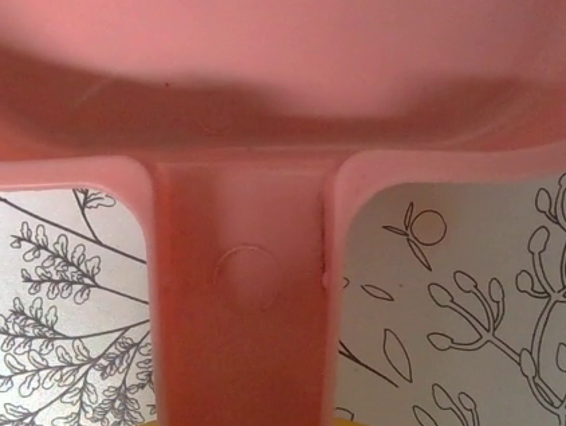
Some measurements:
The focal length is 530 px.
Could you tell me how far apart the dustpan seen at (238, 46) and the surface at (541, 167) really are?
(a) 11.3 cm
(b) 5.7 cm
(b) 5.7 cm

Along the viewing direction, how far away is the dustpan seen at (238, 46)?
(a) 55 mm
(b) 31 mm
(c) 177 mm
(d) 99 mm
(d) 99 mm

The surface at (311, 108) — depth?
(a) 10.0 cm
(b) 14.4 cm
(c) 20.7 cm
(a) 10.0 cm

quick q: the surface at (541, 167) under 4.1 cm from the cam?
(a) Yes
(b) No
(b) No

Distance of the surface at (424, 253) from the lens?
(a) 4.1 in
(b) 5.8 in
(a) 4.1 in

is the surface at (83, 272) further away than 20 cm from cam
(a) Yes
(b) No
(b) No

